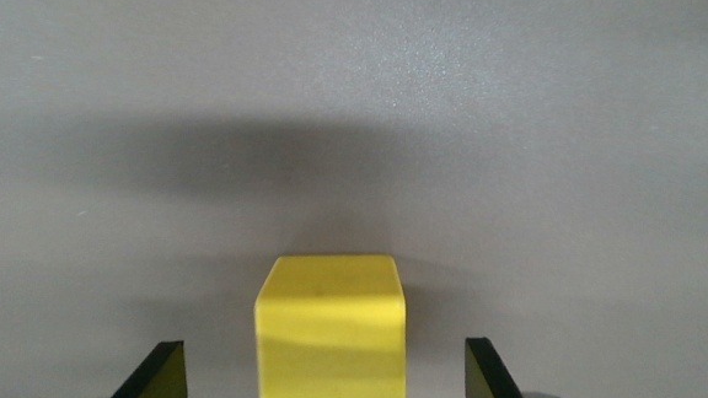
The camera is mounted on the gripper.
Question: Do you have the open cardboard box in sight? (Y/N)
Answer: N

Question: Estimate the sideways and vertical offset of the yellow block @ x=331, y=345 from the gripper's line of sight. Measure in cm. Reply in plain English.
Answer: Needs 0.2 cm right and 0.6 cm up to point at the yellow block @ x=331, y=345.

